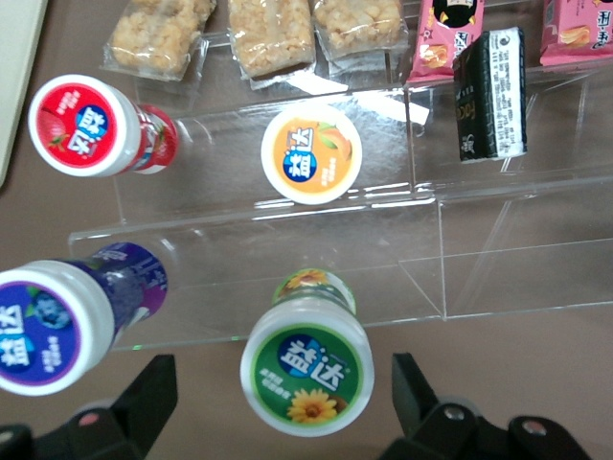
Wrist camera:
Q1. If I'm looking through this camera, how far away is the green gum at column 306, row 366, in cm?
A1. 14.7 centimeters.

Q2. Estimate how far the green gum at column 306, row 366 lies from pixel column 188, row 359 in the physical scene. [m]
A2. 0.294 meters.

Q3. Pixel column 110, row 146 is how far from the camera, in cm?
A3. 20.1 centimeters.

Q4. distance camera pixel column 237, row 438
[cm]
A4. 40.5 centimeters.

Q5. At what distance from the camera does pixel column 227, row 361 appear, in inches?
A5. 15.5 inches.

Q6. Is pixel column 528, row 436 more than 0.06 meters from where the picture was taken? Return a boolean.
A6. True

